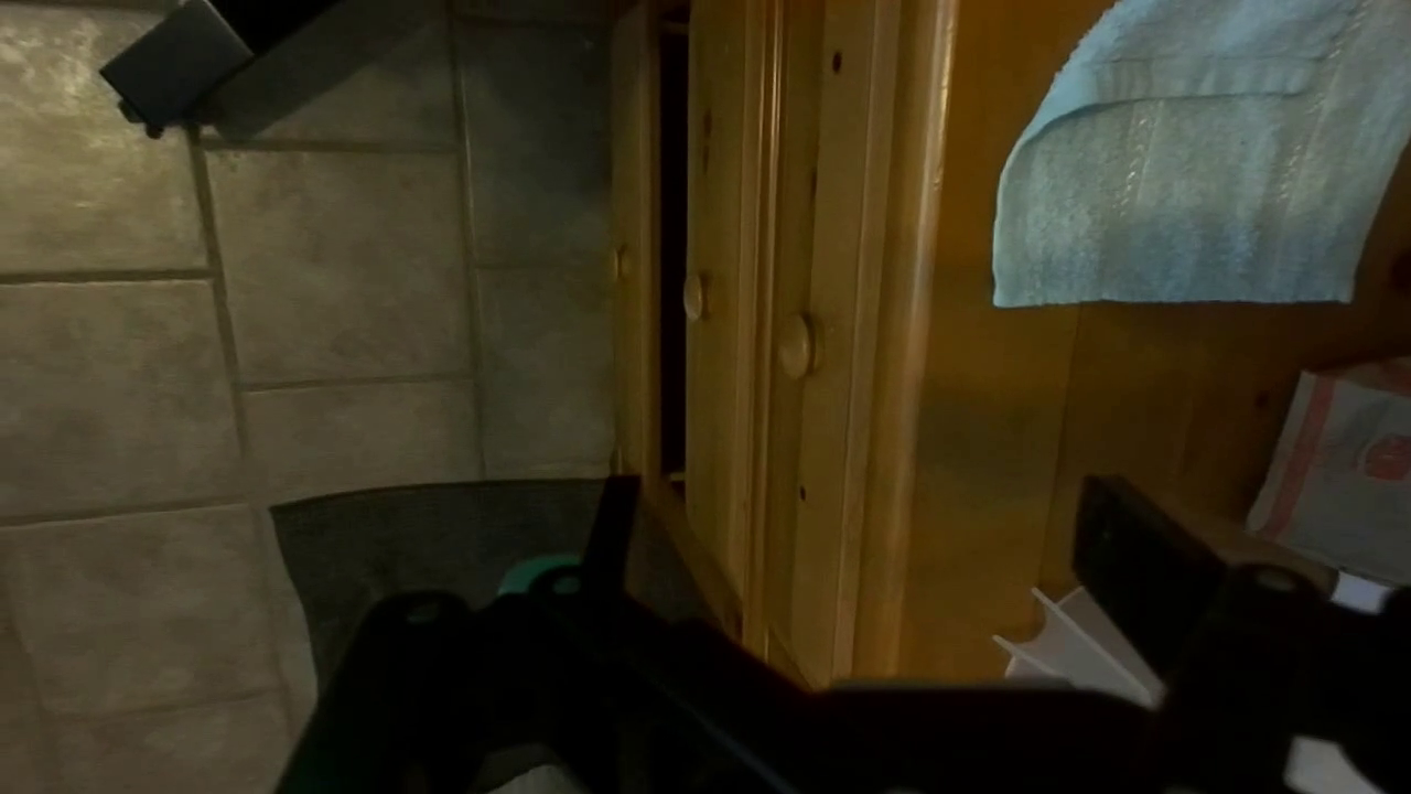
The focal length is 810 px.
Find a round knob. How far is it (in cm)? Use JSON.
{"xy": [796, 332], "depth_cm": 54.4}
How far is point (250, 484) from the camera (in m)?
1.146
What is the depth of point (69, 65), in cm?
94.6
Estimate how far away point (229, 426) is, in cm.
111.5
